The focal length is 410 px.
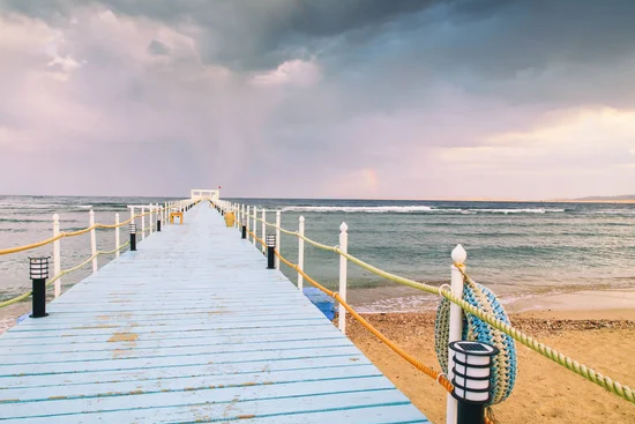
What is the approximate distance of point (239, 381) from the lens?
318 cm

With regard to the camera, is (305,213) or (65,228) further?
(305,213)

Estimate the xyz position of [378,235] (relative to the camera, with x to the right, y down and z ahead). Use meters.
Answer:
(4.78, 1.84, 32.11)

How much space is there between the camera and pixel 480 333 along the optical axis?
2.49 meters

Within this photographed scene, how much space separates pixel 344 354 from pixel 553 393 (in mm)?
4537

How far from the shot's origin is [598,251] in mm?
24634

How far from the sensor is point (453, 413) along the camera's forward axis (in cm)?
252

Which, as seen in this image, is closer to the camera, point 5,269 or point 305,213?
point 5,269

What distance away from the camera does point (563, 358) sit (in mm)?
1734

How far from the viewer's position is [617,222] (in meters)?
52.1

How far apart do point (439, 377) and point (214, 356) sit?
2068 millimetres

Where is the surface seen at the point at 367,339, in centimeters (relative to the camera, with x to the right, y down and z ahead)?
(111, 281, 895)

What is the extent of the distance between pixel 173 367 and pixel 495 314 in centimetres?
259

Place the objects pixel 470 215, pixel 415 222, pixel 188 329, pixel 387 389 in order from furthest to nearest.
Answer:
pixel 470 215
pixel 415 222
pixel 188 329
pixel 387 389

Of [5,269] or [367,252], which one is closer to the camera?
[5,269]

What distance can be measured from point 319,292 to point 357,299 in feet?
16.7

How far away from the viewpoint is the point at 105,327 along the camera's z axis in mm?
4480

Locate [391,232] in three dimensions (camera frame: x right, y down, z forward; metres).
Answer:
(6.21, 1.76, 34.01)

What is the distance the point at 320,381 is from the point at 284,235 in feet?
88.6

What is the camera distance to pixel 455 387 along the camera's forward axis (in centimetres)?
208

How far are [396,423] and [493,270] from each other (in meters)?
16.9

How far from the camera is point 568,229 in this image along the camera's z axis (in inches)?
1597

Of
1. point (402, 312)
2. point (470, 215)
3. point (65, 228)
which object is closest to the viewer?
point (402, 312)
